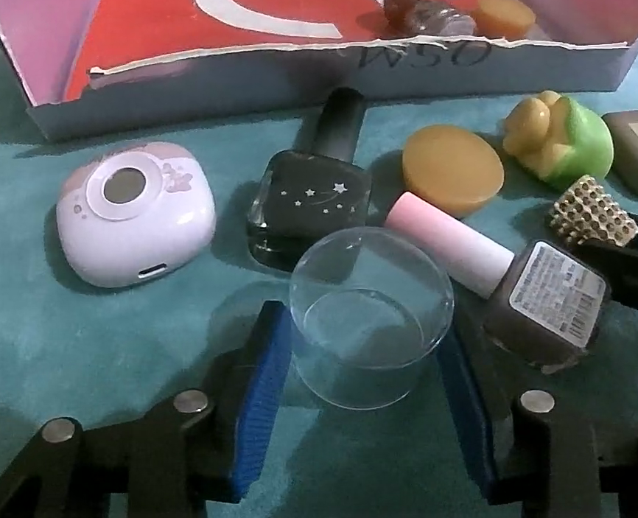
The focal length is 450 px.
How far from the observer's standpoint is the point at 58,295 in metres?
0.128

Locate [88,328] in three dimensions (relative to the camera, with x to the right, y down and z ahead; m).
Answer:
(-0.070, 0.023, 0.124)

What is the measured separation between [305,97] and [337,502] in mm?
143

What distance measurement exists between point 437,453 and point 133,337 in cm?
9.1

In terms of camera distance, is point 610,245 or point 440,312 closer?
point 440,312

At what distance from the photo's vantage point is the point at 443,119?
186 millimetres

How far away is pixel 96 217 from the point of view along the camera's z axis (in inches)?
4.70

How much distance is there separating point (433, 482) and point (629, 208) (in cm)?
14.7

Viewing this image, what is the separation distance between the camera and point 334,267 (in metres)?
0.111

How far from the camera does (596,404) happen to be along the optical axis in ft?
0.401

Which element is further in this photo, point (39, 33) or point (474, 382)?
point (39, 33)

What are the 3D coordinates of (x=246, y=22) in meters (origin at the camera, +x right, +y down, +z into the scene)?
(-0.040, -0.122, 0.213)

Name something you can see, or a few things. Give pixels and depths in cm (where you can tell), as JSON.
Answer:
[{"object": "clear cup", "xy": [370, 323]}, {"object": "tray", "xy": [561, 67], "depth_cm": 18.5}]

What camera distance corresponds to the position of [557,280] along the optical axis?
12.4 centimetres

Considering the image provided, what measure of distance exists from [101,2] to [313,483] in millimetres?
267

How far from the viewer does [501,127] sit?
0.616 feet

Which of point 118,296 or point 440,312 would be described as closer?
point 440,312

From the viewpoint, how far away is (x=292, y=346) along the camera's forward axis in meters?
0.116
